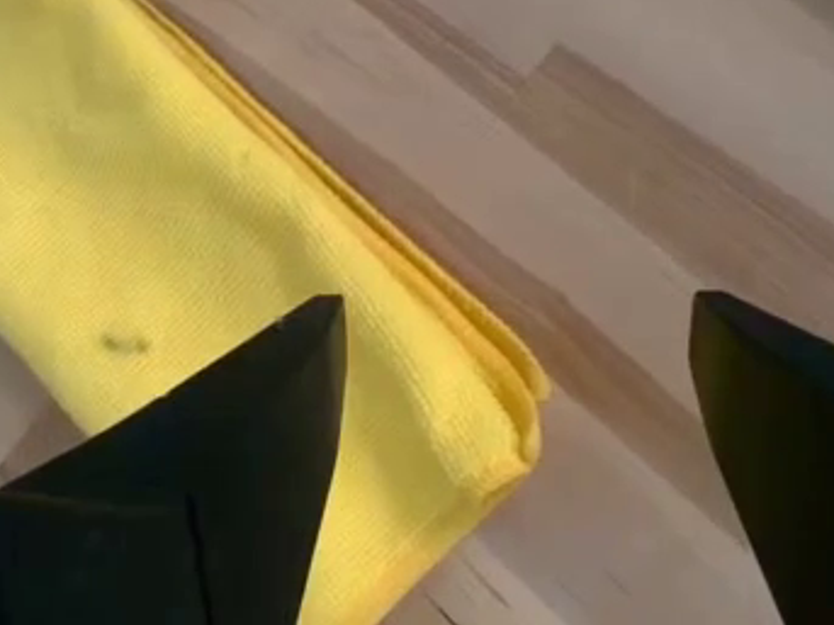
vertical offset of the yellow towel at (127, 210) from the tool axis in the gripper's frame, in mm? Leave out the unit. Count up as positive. -33
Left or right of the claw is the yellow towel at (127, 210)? left
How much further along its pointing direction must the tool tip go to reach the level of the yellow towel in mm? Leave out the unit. 128
